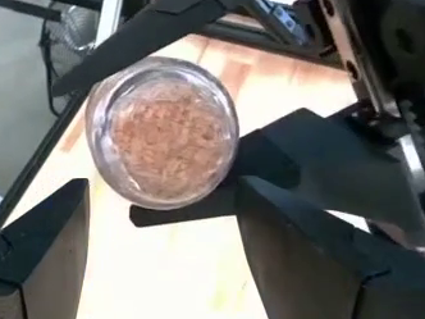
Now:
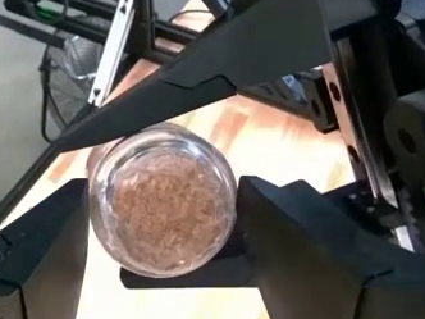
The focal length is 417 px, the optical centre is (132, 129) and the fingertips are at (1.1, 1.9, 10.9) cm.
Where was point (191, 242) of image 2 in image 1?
[194, 168]
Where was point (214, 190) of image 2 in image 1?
[213, 113]
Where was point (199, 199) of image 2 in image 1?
[198, 124]
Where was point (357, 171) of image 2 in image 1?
[358, 89]
